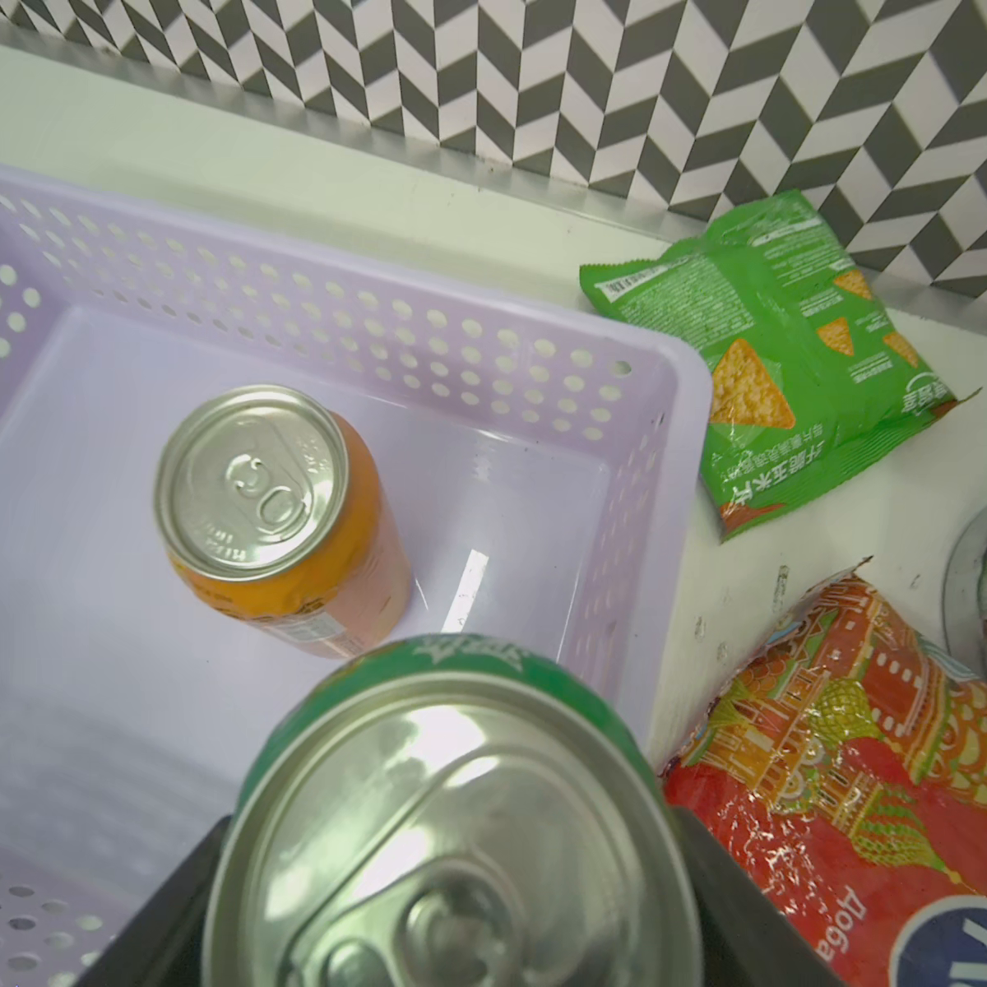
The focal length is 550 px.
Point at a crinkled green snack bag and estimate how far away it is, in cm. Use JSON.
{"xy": [825, 388], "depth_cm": 25.0}
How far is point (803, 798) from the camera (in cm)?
19.0
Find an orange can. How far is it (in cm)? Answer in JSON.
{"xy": [276, 522], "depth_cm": 15.1}
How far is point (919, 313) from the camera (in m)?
0.300
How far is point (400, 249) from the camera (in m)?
0.322
